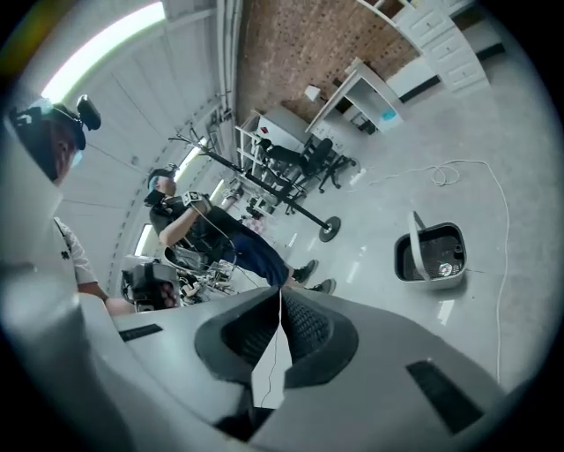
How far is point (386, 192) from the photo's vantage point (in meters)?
0.847

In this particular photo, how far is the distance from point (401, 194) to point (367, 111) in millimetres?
1214

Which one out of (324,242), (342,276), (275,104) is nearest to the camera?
(342,276)

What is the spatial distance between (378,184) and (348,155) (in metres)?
1.061

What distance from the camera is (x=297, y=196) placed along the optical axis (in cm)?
280.9

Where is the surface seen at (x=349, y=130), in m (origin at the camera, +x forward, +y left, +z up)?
(1.652, -1.038, 1.412)

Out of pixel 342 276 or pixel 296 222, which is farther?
pixel 296 222

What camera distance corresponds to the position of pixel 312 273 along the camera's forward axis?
1.166 metres

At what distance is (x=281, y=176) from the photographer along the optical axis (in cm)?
283.6

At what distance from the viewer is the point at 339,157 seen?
177.6 centimetres

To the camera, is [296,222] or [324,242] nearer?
[324,242]

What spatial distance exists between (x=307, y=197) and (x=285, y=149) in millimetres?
969

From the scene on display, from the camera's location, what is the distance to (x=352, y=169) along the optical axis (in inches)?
58.00

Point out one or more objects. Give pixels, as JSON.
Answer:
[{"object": "container", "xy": [432, 252]}]

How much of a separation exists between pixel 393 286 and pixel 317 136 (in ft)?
6.916

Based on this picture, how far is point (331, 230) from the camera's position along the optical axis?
123.8 cm

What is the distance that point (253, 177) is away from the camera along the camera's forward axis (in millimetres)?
1089

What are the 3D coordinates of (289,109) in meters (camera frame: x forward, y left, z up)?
(2.096, -0.156, 2.170)
